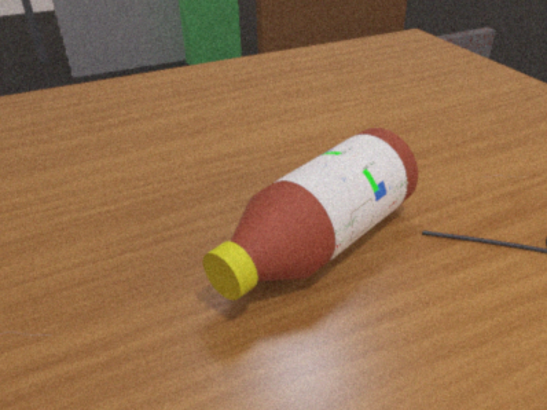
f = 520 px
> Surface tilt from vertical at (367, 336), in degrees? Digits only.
90
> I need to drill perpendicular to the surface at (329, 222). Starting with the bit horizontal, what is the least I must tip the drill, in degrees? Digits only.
30
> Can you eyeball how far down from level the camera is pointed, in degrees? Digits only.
34
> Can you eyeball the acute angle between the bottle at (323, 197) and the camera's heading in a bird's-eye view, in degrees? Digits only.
44
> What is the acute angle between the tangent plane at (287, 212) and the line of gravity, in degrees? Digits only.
55
